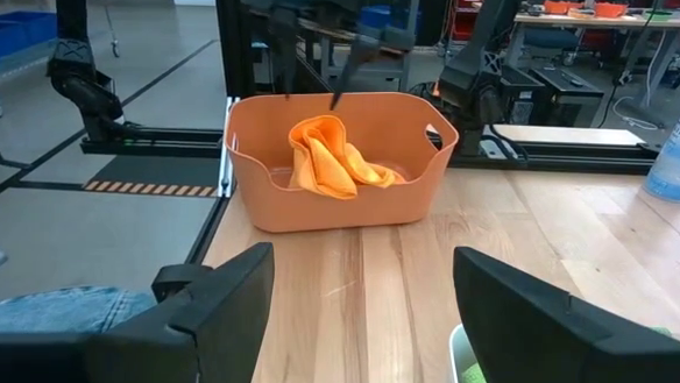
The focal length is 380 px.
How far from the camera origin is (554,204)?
0.541 m

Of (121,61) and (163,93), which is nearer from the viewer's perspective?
(163,93)

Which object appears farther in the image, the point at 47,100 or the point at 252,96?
the point at 47,100

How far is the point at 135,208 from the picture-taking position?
6.003 feet

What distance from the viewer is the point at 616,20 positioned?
249.4 centimetres

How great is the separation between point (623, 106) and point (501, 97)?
3.346 m

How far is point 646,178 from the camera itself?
582mm

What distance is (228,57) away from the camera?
0.521 metres

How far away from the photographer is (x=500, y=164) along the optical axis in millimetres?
611

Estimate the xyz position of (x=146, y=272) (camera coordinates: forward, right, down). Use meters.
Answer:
(1.484, -0.779, 0.327)

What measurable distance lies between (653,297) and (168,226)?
1742 millimetres

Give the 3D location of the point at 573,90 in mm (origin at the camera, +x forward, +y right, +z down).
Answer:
(1947, 1196, -520)

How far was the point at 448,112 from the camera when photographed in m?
0.596

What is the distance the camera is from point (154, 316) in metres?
0.062

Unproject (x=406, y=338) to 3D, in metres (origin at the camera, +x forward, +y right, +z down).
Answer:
(0.351, 0.062, 0.136)

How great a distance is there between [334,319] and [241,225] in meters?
0.184

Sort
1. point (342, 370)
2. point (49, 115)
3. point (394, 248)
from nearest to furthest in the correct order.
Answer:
1. point (342, 370)
2. point (394, 248)
3. point (49, 115)

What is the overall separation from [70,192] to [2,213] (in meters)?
0.290

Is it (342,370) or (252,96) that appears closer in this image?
(342,370)

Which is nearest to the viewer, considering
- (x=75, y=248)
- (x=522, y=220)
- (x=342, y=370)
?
(x=342, y=370)

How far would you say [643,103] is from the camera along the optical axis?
3.168 meters

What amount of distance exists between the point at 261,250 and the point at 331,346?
0.901 ft

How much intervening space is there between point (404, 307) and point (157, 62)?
4025 millimetres
